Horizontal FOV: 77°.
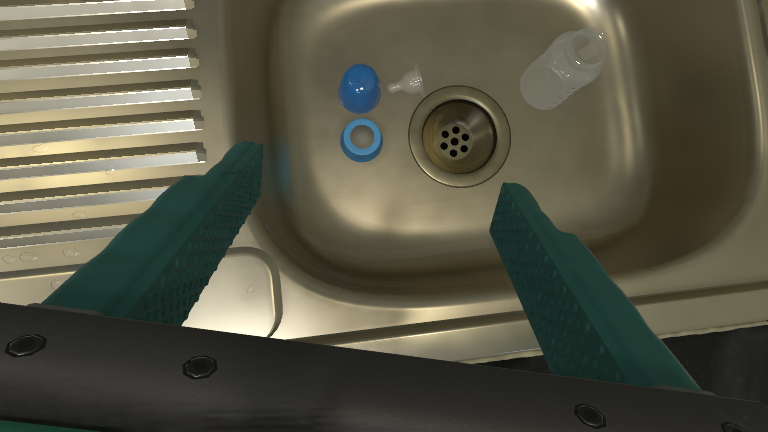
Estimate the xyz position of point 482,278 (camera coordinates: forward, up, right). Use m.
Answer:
(0.436, -0.056, 0.089)

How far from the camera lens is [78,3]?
364 mm

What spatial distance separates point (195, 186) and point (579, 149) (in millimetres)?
495

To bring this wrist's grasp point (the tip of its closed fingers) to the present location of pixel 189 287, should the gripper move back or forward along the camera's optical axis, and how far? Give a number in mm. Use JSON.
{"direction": "back", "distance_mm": 79}

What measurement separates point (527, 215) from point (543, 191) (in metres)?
0.391

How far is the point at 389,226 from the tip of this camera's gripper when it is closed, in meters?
0.319

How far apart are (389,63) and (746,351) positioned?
0.424 meters

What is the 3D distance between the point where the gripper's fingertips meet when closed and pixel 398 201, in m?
0.321

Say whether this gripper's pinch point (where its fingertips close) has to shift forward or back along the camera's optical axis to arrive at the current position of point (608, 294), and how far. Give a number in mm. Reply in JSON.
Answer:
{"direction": "back", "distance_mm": 77}

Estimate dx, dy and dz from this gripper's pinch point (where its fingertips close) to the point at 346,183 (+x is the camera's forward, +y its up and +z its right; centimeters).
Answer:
(31.8, 2.4, -3.9)

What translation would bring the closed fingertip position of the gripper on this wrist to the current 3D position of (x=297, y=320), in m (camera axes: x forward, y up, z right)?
(0.154, -0.090, -0.063)

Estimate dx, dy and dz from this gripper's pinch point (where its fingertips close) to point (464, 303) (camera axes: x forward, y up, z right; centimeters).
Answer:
(16.6, -7.9, 6.4)

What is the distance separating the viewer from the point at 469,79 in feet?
1.797

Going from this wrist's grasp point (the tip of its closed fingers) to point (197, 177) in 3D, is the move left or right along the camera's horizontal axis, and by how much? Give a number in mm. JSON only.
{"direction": "left", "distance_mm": 59}

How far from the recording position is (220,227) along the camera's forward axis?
0.151m

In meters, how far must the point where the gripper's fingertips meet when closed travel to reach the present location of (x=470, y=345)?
0.198

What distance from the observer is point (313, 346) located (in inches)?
3.05

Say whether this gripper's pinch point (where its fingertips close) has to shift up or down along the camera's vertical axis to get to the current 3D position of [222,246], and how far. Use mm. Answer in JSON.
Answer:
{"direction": "down", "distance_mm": 21}

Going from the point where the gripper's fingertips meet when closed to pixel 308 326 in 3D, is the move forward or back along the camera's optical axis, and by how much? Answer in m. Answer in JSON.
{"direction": "forward", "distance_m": 0.155}

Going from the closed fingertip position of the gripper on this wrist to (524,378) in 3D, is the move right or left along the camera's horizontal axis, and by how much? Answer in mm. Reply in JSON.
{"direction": "right", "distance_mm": 24}
